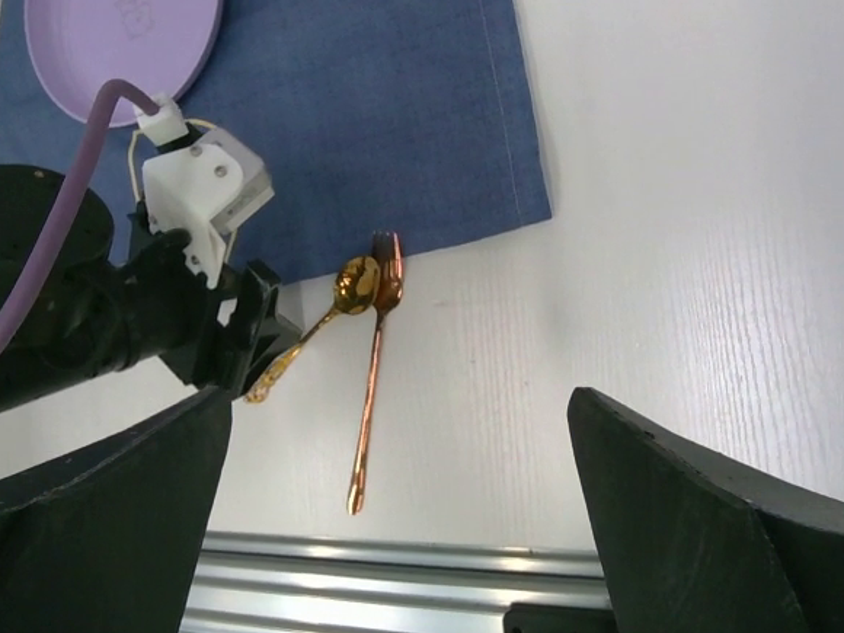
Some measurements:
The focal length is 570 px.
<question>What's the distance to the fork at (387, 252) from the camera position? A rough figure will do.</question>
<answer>405 millimeters</answer>
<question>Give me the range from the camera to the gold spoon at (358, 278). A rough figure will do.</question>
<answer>401 millimeters</answer>
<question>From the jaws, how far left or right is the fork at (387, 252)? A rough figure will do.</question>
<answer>Left by 13 millimeters</answer>
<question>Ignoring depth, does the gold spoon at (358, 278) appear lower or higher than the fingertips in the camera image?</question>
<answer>Higher</answer>
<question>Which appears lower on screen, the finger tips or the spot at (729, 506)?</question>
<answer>The spot at (729, 506)</answer>
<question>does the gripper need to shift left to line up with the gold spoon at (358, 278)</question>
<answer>Yes</answer>
